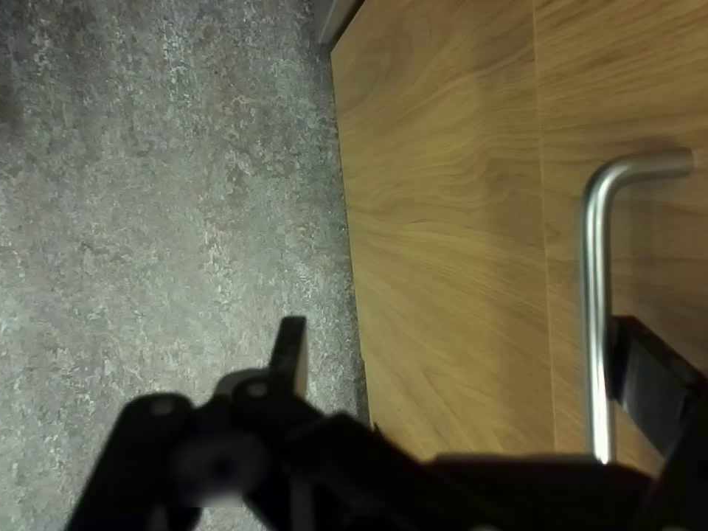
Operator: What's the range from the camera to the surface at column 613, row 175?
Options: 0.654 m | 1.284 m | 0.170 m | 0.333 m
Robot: 0.170 m
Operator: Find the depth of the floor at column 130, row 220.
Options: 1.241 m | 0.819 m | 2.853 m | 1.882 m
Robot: 0.819 m
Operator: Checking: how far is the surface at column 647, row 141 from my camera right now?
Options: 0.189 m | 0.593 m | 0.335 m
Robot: 0.189 m
